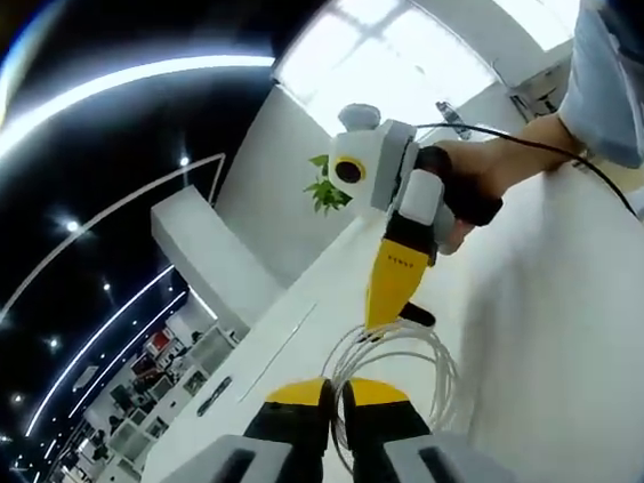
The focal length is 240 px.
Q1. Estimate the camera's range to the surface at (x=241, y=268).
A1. 2.72 m.

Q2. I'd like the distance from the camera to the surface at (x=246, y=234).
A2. 3.85 m.

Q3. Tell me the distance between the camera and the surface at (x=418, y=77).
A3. 1.73 m.

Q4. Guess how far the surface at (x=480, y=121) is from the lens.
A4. 1.68 m.

